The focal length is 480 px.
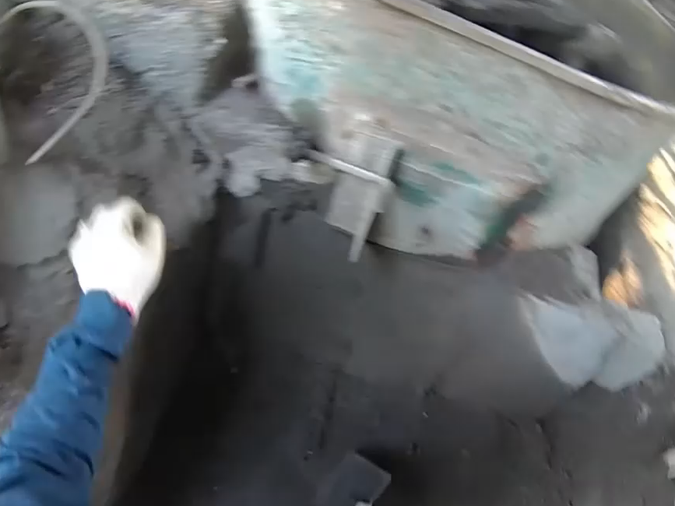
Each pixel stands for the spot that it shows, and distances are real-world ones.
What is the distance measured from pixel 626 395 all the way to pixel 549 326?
75.1cm

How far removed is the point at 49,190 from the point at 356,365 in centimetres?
106.2

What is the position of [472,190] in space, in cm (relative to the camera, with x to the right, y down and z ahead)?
(28.6, -13.4, 98.1)

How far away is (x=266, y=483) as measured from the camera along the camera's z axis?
1.432 metres

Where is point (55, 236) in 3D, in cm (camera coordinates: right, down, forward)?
(-50.0, -3.7, 74.9)

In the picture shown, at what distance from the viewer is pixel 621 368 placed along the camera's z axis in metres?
1.372

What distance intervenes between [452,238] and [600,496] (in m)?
1.194

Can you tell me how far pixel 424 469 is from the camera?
1.425 metres

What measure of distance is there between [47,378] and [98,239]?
166 millimetres

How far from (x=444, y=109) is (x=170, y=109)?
57.9 cm

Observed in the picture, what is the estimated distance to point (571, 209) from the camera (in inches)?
42.79

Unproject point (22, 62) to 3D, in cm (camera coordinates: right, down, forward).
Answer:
(-60.0, -38.5, 73.1)

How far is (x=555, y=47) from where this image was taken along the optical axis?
119.5 cm

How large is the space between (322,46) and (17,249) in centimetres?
66.5

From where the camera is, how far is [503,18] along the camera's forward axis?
104.0 cm

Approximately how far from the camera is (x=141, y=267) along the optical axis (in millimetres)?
478

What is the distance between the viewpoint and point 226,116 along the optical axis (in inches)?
40.05

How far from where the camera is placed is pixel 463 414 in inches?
59.60
